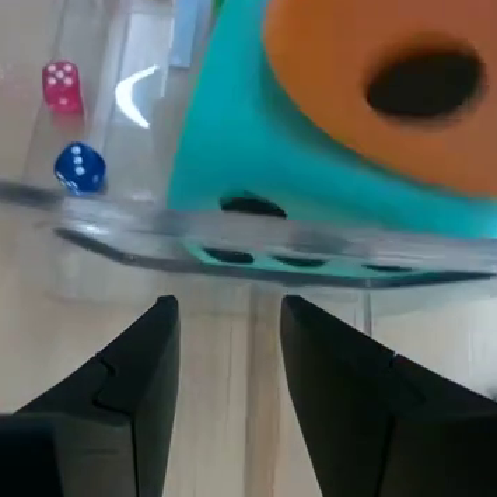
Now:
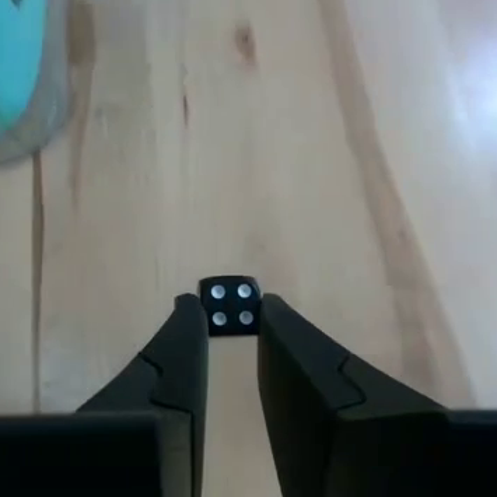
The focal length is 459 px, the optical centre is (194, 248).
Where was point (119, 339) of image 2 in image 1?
hidden
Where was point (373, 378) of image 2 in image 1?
on the gripper
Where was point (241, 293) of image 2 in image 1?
moved
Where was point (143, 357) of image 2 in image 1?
on the gripper
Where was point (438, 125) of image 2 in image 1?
out of view
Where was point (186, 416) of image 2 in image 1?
on the gripper
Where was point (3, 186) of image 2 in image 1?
hidden
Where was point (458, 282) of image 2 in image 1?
out of view
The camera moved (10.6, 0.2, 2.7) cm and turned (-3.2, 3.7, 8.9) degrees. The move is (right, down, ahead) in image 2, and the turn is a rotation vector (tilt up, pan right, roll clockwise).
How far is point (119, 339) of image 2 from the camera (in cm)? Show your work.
Match in image 1: hidden, so can't triangulate
Depth ≈ 14.4 cm
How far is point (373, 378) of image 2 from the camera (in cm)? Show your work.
Match in image 1: it moves with the camera, so can't triangulate
Depth ≈ 6.7 cm
